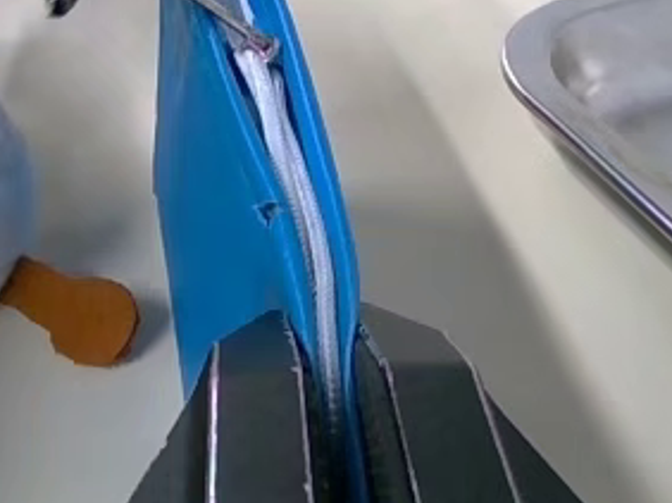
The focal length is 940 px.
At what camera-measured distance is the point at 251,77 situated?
0.120 metres

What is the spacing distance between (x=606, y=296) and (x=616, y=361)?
0.066ft

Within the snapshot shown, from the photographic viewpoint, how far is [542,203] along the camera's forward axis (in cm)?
23.5

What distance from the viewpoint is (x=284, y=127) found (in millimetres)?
112

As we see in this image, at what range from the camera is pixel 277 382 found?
0.075 metres

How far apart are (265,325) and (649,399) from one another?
0.122 m

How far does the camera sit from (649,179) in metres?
0.232

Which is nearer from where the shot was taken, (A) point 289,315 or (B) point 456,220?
(A) point 289,315

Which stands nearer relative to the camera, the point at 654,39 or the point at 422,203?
the point at 422,203

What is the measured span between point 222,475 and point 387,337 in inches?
0.83

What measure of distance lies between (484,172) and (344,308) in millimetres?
165

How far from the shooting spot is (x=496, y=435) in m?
0.071

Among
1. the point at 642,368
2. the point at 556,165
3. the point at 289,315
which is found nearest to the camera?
the point at 289,315

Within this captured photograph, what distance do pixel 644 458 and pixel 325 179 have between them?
104 millimetres

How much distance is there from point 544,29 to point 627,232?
0.265ft

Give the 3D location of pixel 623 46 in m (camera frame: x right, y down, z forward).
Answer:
(0.084, -0.061, 0.289)

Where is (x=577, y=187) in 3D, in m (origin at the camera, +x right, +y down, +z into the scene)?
(0.059, -0.016, 0.241)

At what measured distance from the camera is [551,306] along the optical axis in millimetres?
205

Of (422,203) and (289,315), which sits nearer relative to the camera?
(289,315)

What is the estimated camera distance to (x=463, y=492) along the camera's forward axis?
67 mm

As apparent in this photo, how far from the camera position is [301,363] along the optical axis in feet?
0.259

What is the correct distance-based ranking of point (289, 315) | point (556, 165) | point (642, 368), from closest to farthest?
1. point (289, 315)
2. point (642, 368)
3. point (556, 165)

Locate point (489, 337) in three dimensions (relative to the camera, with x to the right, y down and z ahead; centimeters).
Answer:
(3.1, 1.8, 19.8)
